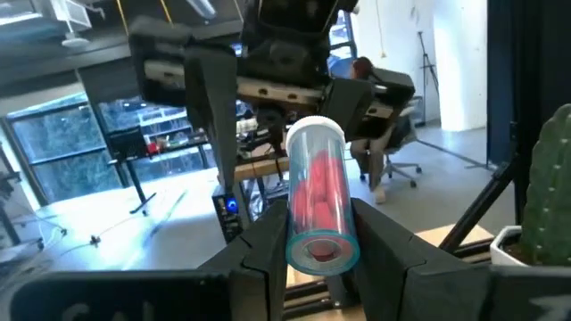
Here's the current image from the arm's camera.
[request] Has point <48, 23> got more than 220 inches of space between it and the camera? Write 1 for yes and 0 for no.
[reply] 0
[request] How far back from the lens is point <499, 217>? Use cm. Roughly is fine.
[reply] 202 centimeters from the camera.
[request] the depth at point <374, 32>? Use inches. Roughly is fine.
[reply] About 159 inches.
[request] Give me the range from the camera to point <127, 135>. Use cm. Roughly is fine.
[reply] Roughly 381 centimeters from the viewpoint.
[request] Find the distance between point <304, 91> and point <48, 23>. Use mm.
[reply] Estimated: 4872 millimeters.
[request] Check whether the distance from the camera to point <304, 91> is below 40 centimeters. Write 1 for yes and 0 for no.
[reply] 1
